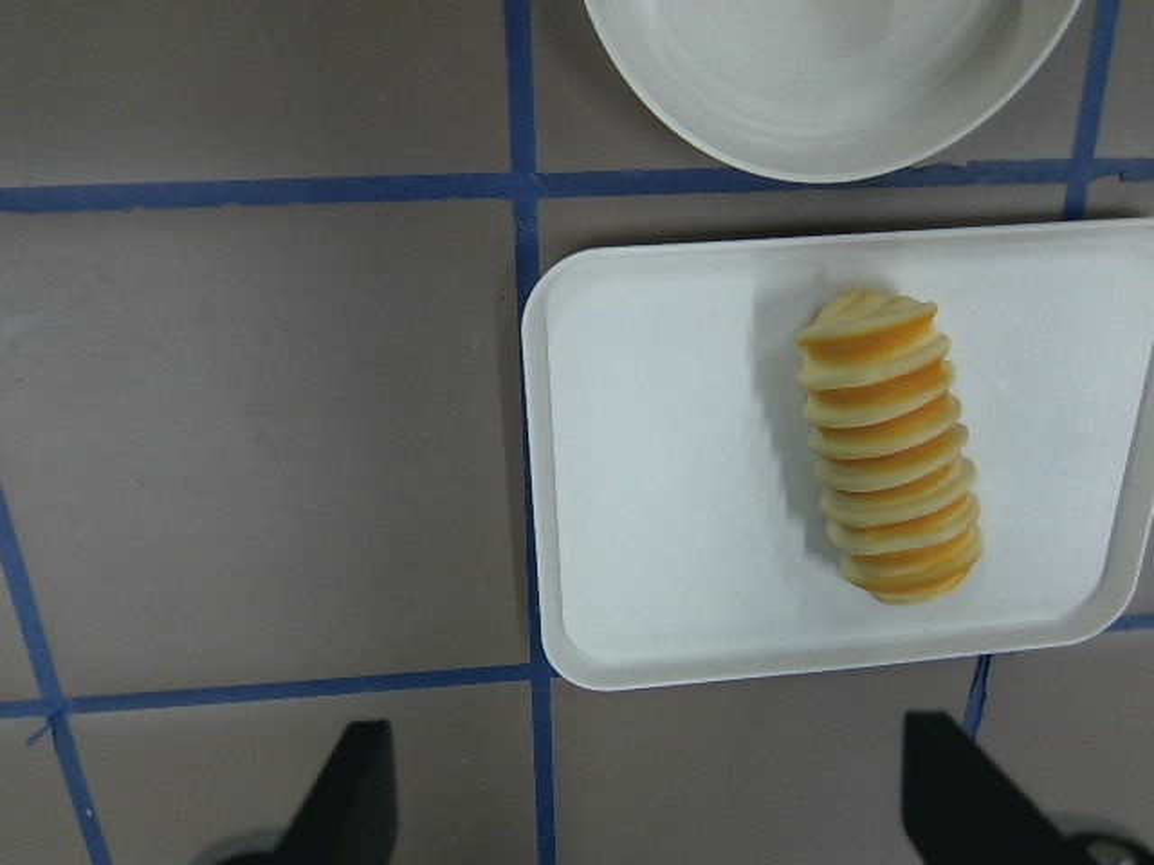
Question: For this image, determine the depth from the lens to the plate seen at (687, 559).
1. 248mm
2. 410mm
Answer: 2

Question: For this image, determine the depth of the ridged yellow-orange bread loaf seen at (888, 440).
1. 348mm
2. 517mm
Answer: 1

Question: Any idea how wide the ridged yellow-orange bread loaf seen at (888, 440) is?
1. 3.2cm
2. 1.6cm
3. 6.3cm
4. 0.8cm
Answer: 3

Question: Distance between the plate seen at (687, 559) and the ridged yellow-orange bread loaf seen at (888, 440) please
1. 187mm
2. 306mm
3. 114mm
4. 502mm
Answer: 3

